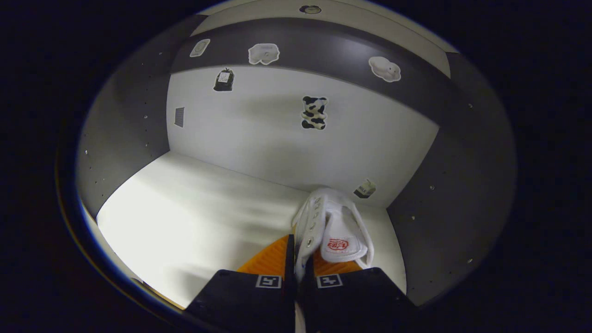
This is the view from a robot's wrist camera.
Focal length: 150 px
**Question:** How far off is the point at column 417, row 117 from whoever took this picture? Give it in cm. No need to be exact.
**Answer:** 16 centimetres

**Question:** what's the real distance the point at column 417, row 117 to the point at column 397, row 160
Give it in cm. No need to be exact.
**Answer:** 9 centimetres

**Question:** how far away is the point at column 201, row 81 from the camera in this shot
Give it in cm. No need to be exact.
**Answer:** 17 centimetres

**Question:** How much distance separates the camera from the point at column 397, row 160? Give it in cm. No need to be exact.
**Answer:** 20 centimetres

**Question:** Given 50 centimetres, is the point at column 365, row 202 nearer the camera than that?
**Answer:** yes

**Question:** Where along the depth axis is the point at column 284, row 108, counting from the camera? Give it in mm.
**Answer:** 189 millimetres

